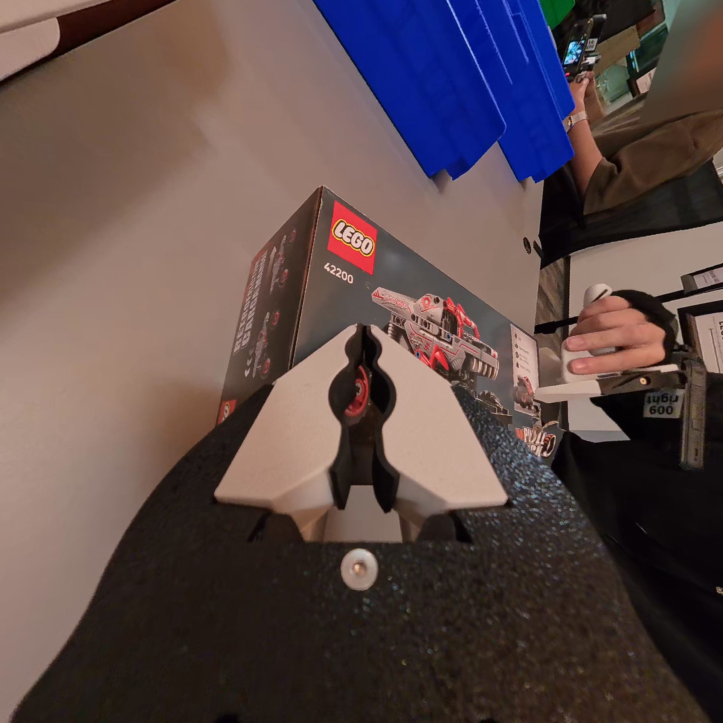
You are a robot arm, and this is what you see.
Okay, the point at (446, 403) versus the point at (408, 302): which one's closer to the camera?
=> the point at (446, 403)
Please tell me the depth of the point at (8, 35) as seen from the camera. Roughly is fine.
=> 15 cm
I'd like to know the distance between the point at (446, 403) and the point at (408, 302). Roughly is fine.
=> 10 cm
Compare the point at (335, 691) with the point at (445, 402): which one is closer to the camera?
=> the point at (335, 691)
What's the depth to the point at (210, 258)? Roughly is fine.
=> 20 cm
Give the depth of the point at (46, 440) relative to the camera. Roughly is fine.
=> 14 cm
